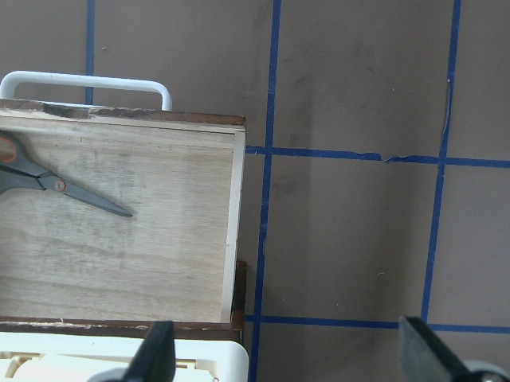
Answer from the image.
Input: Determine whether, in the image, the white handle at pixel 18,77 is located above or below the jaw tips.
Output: Above.
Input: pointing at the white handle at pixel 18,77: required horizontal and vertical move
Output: Left: 24.4 centimetres, then up: 14.8 centimetres.
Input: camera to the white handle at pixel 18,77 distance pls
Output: 35.5 centimetres.
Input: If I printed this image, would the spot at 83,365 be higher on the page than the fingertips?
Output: No.
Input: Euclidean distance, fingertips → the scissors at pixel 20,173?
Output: 35.2 centimetres.
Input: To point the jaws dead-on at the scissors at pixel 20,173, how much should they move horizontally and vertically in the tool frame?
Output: Left: 26.1 centimetres, then up: 5.4 centimetres.
